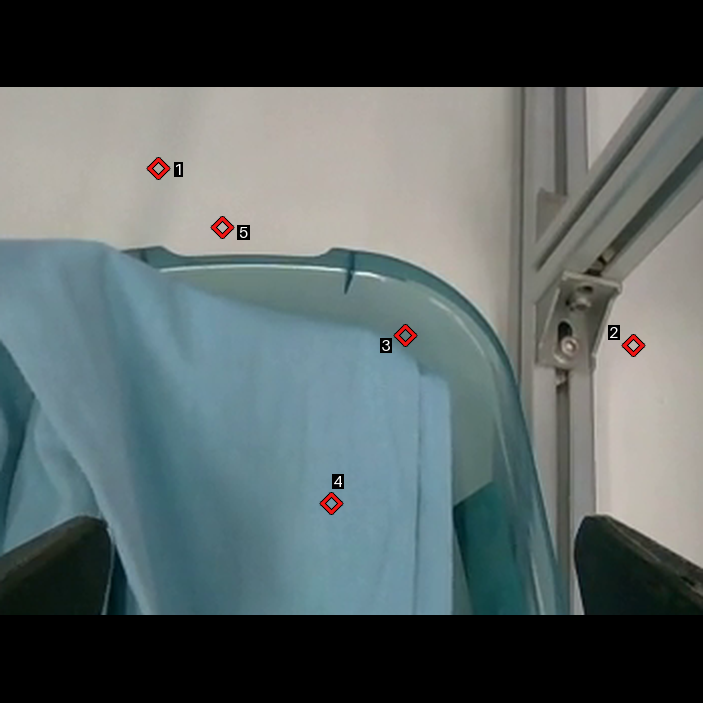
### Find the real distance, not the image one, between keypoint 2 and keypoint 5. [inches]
about 10.8 inches

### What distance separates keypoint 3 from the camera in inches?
about 16.4 inches

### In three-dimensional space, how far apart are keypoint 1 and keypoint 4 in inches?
about 9.9 inches

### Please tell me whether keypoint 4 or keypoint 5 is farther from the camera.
keypoint 5

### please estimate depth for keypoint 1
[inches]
about 19.6 inches

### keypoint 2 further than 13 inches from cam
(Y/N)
Y

